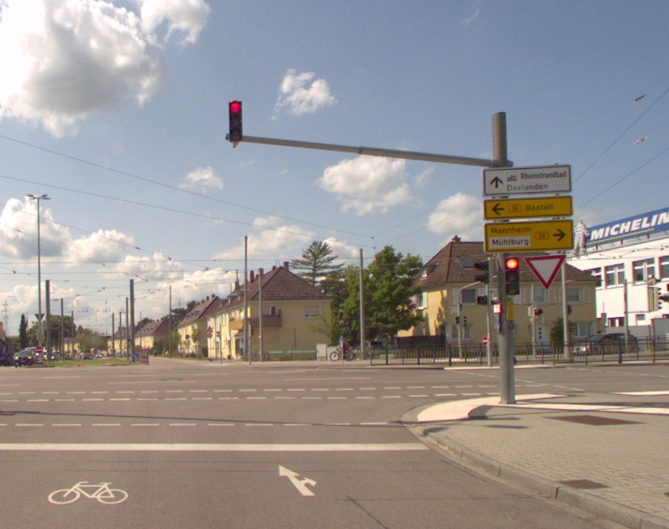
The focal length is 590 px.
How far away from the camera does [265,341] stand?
6300 cm

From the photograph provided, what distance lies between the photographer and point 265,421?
1107 cm

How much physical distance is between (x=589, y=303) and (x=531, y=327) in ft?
17.7

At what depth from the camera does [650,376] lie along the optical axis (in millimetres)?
22497

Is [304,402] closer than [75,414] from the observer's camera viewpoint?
No

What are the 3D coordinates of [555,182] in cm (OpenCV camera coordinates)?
(436, -160, 1474)

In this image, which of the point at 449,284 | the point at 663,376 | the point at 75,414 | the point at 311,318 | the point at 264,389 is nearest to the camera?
the point at 75,414

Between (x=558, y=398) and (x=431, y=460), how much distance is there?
26.4 ft

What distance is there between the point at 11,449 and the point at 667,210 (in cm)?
6577

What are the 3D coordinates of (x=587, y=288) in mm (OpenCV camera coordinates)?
(19668, 2327, 57057)

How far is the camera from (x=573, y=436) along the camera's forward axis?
940 cm

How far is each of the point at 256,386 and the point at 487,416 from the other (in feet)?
25.3

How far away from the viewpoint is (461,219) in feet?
48.1

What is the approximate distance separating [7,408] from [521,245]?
11.8 metres

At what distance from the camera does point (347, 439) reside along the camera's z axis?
30.9 feet

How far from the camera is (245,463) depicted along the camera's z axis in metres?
7.18

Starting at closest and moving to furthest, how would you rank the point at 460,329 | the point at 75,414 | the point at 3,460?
the point at 3,460
the point at 75,414
the point at 460,329

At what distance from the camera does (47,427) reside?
929cm

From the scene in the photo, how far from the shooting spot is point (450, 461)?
812cm

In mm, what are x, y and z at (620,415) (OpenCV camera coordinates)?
(4804, 2720, 12123)

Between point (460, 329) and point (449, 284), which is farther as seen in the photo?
point (449, 284)

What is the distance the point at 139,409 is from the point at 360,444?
556 centimetres

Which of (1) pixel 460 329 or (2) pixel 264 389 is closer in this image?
(2) pixel 264 389
